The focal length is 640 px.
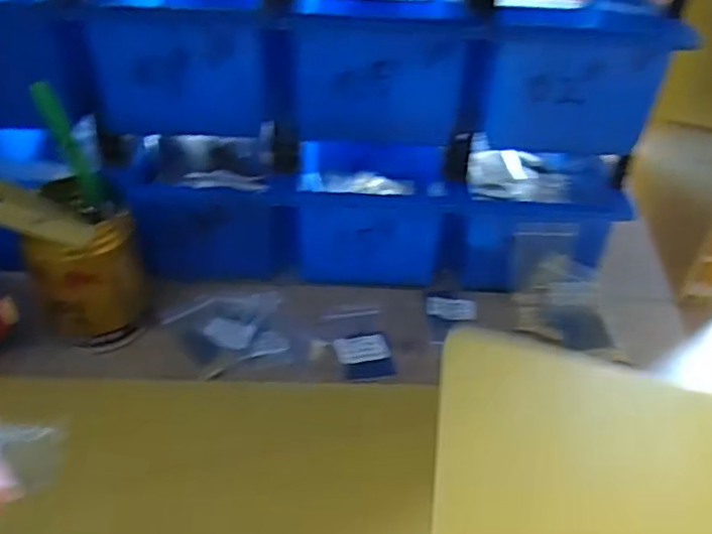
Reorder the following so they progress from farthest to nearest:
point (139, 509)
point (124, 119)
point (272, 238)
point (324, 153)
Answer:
point (324, 153)
point (272, 238)
point (124, 119)
point (139, 509)

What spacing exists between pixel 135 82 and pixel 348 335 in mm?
201

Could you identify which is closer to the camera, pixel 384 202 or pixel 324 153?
pixel 384 202

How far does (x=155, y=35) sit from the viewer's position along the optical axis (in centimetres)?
35.4

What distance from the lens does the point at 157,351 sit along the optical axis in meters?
0.398

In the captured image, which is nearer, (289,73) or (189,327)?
(289,73)

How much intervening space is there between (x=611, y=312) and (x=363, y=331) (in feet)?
0.623

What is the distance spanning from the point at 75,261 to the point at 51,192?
0.055 m

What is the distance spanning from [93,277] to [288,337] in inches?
4.84

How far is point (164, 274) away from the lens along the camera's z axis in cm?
42.5

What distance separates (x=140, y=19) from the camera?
0.350 m

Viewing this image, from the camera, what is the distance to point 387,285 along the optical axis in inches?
18.14

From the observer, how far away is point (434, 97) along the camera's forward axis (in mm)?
378

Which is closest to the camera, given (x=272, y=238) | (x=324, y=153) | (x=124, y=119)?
(x=124, y=119)

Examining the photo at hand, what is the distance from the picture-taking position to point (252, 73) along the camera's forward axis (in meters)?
0.370

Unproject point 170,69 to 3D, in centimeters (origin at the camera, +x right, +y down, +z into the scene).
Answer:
(-10.6, -11.3, 36.7)

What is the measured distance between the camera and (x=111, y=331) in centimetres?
39.7

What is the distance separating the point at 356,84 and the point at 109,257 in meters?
0.174

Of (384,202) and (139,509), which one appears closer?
(139,509)

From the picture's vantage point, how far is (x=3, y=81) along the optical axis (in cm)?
37.4

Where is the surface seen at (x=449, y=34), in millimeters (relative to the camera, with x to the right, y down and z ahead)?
(51, -128, 353)

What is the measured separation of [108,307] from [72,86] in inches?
5.23

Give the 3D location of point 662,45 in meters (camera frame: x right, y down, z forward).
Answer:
(0.163, -0.118, 0.342)
